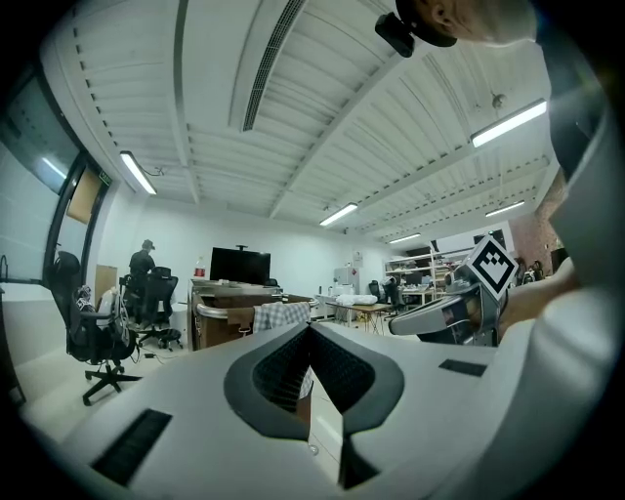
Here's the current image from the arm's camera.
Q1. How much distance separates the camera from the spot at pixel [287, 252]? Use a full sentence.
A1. The estimated depth of the spot at pixel [287, 252] from the camera is 386.8 cm.

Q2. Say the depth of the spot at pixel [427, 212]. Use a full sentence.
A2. The range from the camera to the spot at pixel [427, 212] is 325.0 cm.

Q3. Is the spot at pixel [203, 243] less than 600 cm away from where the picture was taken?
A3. yes

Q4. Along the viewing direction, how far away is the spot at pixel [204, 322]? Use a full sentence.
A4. The camera is separated from the spot at pixel [204, 322] by 30.4 cm.

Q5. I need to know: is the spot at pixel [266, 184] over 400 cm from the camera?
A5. no

